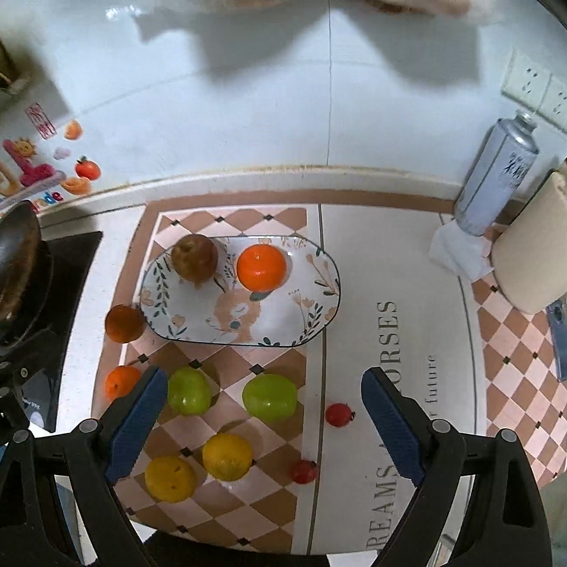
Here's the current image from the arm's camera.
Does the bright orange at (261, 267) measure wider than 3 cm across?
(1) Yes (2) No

(1) Yes

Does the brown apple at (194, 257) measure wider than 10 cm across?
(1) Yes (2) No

(2) No

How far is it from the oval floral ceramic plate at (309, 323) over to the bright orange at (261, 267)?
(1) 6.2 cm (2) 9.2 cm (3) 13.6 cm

(2) 9.2 cm

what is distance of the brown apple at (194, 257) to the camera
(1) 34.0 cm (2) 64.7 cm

(1) 34.0 cm

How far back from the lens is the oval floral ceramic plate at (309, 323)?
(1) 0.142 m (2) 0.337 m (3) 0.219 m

(2) 0.337 m

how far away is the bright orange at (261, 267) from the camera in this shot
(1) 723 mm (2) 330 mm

(2) 330 mm

